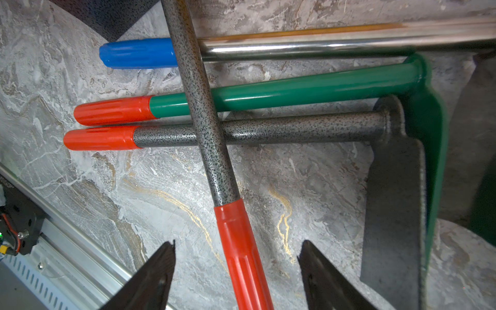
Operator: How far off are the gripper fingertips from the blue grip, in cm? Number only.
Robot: 19.7
